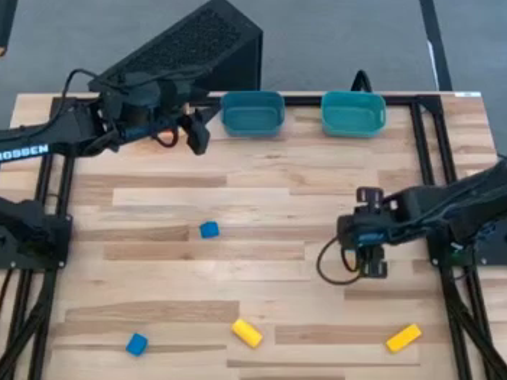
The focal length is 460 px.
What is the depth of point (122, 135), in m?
0.76
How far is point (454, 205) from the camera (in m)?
0.73
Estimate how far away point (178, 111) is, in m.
0.80
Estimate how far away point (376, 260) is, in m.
0.90
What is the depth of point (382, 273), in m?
0.89
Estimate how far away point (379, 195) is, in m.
0.93
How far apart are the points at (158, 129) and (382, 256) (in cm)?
50.4
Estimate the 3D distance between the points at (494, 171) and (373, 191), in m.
0.26
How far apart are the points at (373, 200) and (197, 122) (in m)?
0.40
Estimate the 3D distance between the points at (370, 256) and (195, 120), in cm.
44.2
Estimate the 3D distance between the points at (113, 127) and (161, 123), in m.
0.09
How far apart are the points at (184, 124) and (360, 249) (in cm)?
43.4
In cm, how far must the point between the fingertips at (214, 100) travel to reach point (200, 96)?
2.9
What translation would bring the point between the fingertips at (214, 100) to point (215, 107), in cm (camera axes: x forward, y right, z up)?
-2.4, 0.4, -1.7
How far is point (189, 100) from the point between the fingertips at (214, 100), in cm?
4.7
